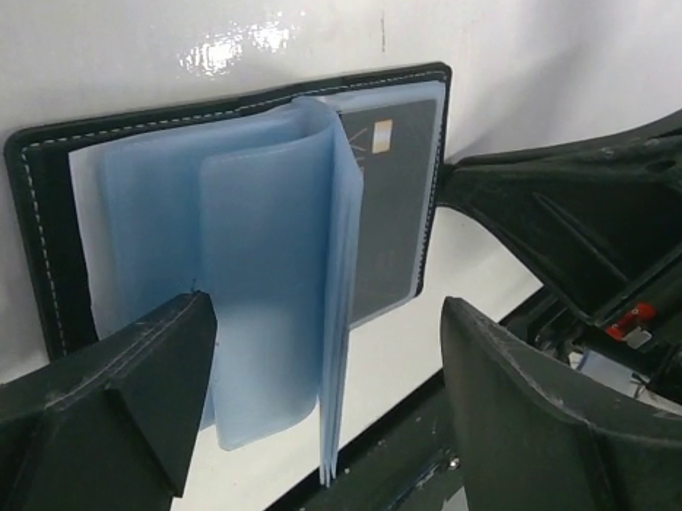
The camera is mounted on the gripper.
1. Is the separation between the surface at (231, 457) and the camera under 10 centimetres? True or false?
False
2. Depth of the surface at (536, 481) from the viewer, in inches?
I'd estimate 2.8 inches.
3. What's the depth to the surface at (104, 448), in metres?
Roughly 0.083 metres from the viewpoint.
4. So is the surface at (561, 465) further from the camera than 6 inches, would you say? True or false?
False
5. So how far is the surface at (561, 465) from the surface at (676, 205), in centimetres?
16.9 centimetres or so.
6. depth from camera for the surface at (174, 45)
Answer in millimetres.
138 millimetres or so.
